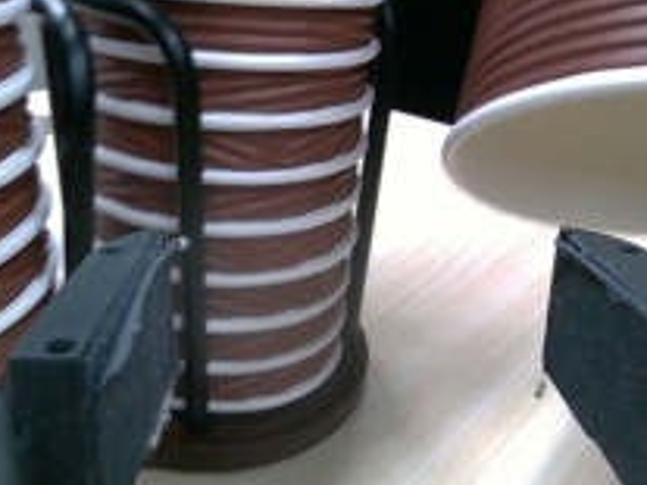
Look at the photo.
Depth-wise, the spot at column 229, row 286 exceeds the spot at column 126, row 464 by 97 mm.
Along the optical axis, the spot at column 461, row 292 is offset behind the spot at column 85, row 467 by 234 mm.
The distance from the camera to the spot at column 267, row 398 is 202 mm.
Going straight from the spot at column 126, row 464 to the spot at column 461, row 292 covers 240 mm.
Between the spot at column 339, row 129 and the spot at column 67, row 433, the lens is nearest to the spot at column 67, row 433.
